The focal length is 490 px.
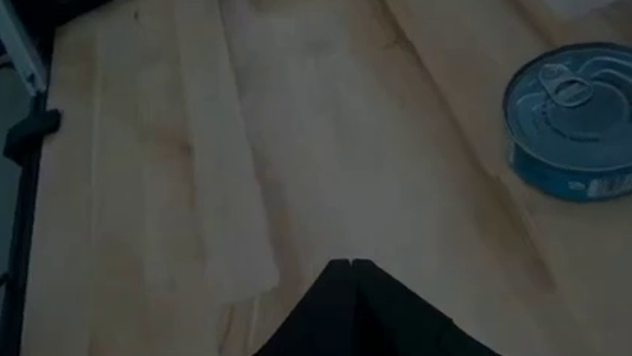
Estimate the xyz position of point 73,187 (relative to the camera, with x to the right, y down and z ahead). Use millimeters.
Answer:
(-202, 8, 404)

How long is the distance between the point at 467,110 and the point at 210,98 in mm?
206

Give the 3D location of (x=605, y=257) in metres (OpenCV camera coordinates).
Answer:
(0.145, 0.040, 0.248)

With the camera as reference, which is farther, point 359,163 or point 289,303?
point 359,163

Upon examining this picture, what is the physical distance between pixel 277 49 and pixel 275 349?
1.234ft

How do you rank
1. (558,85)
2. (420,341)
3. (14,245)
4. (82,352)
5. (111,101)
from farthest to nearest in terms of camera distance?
(111,101) → (14,245) → (82,352) → (558,85) → (420,341)

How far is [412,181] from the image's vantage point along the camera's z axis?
1.005 feet

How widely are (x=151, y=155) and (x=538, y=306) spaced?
29.7 cm

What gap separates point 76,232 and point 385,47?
10.88 inches

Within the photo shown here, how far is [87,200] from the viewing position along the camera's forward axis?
15.42 inches

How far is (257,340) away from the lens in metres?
0.282

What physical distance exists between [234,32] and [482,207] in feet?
0.915

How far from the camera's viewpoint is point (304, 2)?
43.8 cm

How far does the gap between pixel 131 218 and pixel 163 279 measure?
65mm

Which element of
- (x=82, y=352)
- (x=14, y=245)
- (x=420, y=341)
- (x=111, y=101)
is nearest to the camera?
(x=420, y=341)

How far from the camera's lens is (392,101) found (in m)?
0.345

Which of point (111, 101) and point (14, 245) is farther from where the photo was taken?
point (111, 101)

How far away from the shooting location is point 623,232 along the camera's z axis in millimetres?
252

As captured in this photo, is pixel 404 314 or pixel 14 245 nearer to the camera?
pixel 404 314

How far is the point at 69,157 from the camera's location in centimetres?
42.8

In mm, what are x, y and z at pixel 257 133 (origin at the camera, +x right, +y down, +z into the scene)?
(-44, -33, 370)

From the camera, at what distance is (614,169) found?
243 mm

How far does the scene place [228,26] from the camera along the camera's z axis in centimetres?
45.6
